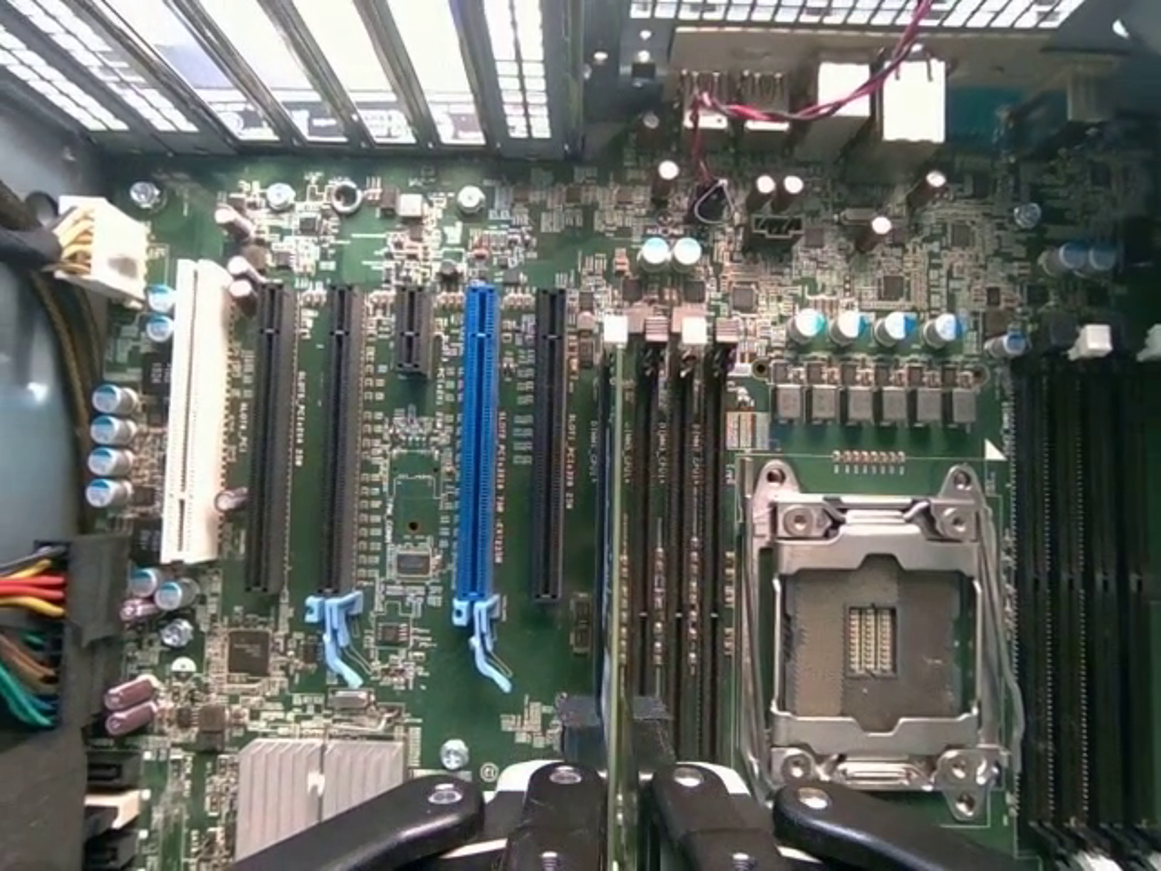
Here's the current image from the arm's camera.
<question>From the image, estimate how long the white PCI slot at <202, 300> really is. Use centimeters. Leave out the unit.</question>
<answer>8.6</answer>
